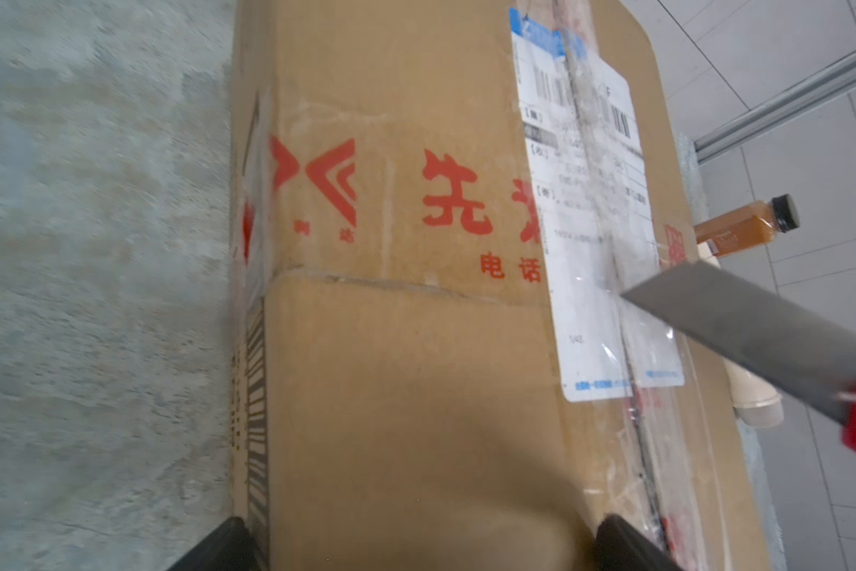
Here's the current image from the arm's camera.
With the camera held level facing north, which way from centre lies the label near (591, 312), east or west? East
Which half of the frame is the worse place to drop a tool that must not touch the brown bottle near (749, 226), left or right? Right
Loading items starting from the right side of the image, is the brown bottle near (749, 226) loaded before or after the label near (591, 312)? Before
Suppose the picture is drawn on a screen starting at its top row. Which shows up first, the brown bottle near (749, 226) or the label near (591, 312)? The brown bottle
